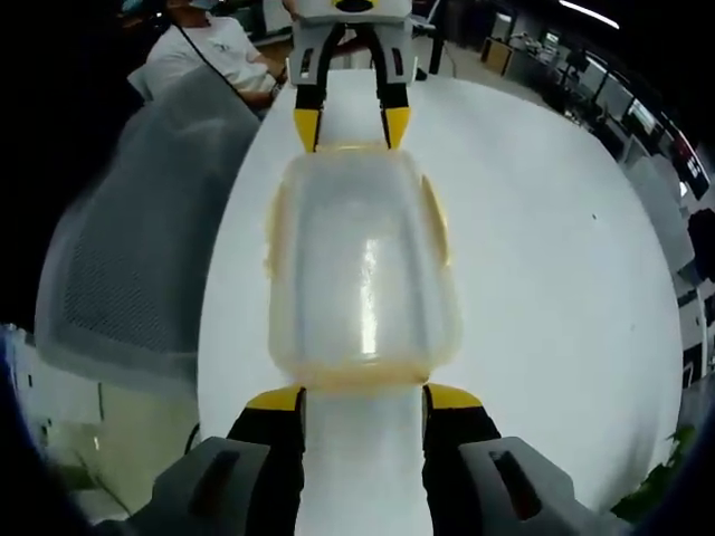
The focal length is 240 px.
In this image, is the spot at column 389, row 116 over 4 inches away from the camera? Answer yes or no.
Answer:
Yes
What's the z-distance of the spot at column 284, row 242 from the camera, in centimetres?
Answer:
20.7 centimetres
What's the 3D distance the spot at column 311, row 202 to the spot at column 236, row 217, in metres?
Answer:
0.099 metres
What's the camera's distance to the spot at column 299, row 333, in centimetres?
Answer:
16.7 centimetres
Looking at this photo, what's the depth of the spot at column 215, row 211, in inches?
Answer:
10.4 inches
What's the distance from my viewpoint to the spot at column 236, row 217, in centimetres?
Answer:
24.4 centimetres
